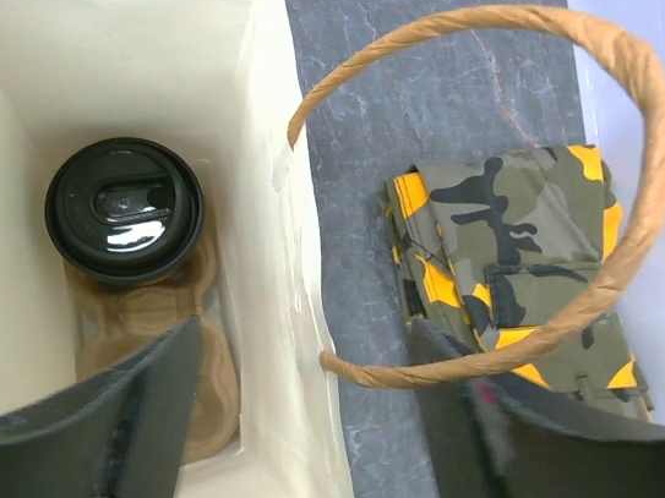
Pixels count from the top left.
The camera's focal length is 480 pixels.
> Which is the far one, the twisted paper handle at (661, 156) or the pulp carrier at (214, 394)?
the pulp carrier
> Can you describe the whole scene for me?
A white paper bag with a twisted brown handle stands open on a dark grey marbled surface, with a black-lidded cup in a brown molded carrier inside it. To the right of the bag lies a folded piece of camouflage fabric in green, grey, black and yellow-orange. Two dark, blurry gripper fingers reach in from the bottom edge.
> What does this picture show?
It shows a gripper's view down into a white paper bag holding a black-lidded cup in a carrier, with folded camouflage fabric beside the bag.
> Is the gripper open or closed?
It is open.
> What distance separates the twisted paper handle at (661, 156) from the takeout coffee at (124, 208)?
247mm
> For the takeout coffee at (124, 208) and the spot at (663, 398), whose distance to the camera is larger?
the spot at (663, 398)
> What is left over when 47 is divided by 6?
The remainder is 5, since 6 times 7 is 42.
